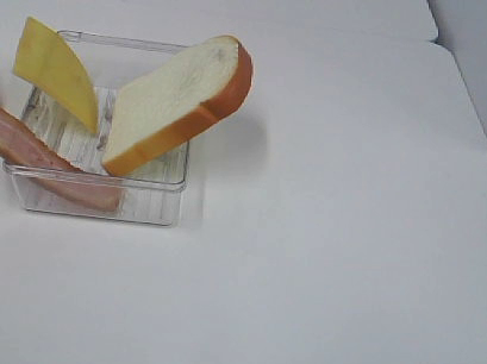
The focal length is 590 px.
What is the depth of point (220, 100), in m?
0.426
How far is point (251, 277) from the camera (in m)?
0.434
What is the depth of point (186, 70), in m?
0.472
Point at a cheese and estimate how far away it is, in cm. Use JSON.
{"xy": [61, 71], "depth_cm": 50.2}
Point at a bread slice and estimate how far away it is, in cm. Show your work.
Pixel: (180, 101)
Endpoints: (105, 144), (250, 56)
Size in pixels = sqrt((250 - 105)**2 + (144 - 56)**2) = 170 px
True size ~ 13.3 cm
Depth = focal length * true size / size in pixels = 590 * 13.3 / 170 = 46.2 cm
